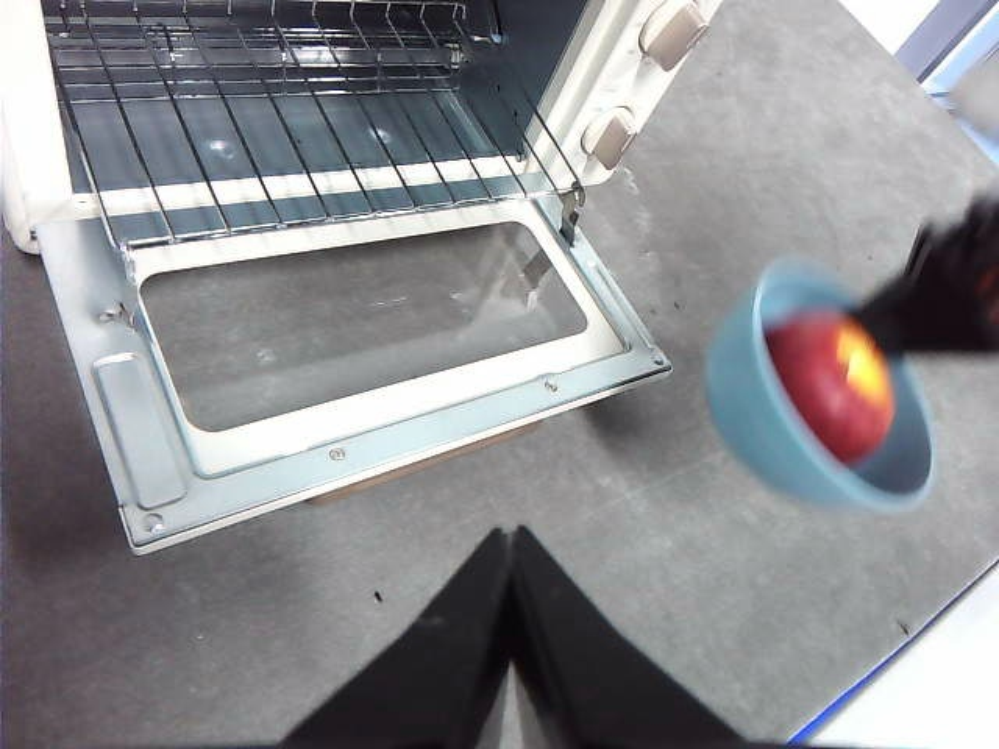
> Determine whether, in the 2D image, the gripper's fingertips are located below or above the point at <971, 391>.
below
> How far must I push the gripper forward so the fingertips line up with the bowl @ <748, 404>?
19.8 cm
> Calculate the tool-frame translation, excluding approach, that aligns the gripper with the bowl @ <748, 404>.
10.9 cm right, 5.7 cm down
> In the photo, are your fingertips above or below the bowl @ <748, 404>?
below
